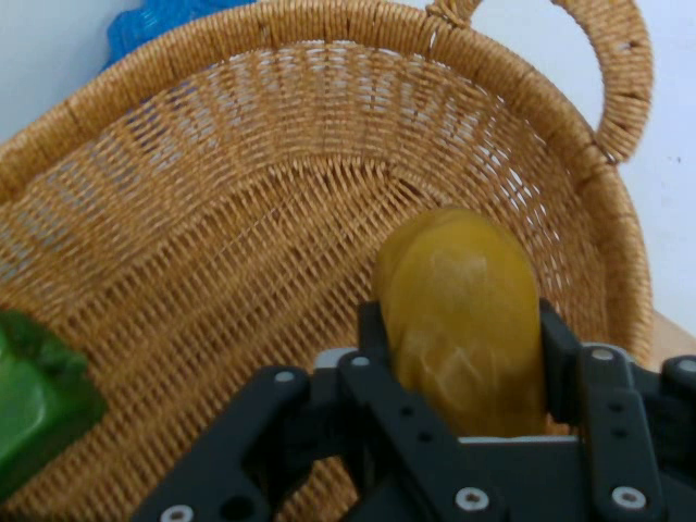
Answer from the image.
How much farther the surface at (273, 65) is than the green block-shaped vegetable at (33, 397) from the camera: 7.9 centimetres.
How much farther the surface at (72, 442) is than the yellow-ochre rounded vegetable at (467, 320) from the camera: 11.7 centimetres.
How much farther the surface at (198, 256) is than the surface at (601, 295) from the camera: 7.4 centimetres.
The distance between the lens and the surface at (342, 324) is 31.2 centimetres.
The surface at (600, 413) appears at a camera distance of 11.6 centimetres.
